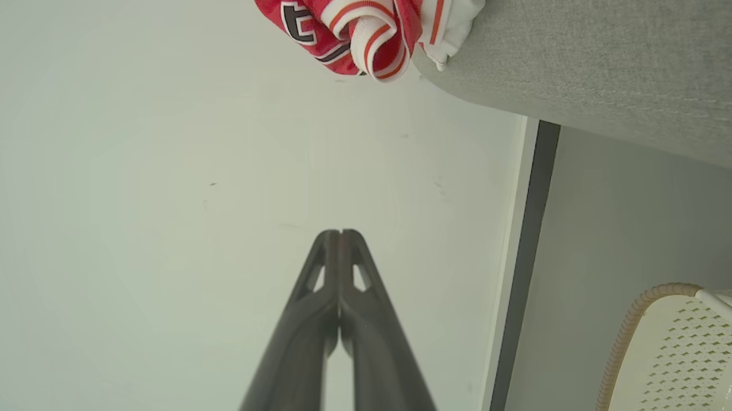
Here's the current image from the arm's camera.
Looking at this photo, what's the depth of the spot at pixel (x=587, y=160)? Report lengths in cm. Just the number.
=> 62.1
Looking at this photo, what's the depth of the spot at pixel (x=610, y=314)? Report lengths in cm. Just the number.
=> 58.4
Looking at this photo, what's the depth of the spot at pixel (x=627, y=74)? Report lengths in cm. Just the number.
=> 16.6
Looking at this photo, what's the depth of the spot at pixel (x=319, y=148)? Report lengths in cm. Just the number.
=> 62.5
Looking at this photo, what's the depth of the spot at pixel (x=574, y=5)? Report lengths in cm. Just the number.
=> 17.5
Looking at this photo, what's the depth of the spot at pixel (x=137, y=349)? Report lengths in cm. Just the number.
=> 70.8
How much distance separates the camera from the spot at pixel (x=548, y=55)? Report lengths in cm. Just the number.
=> 20.9
